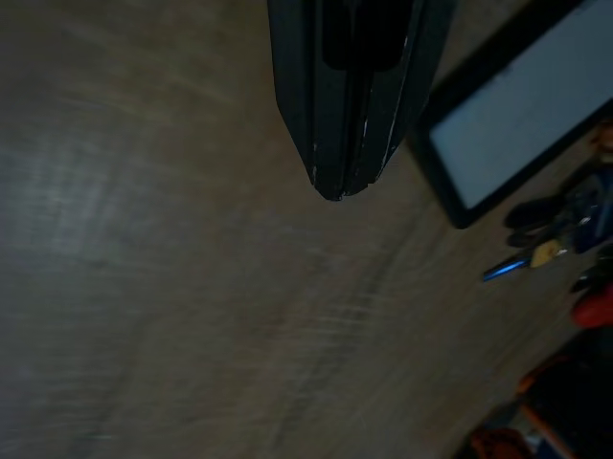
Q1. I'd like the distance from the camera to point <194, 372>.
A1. 165 mm from the camera.

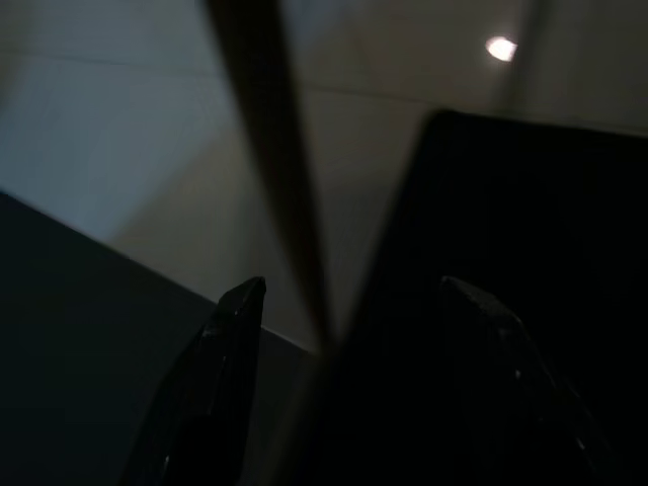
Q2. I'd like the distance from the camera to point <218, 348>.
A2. 75 mm from the camera.

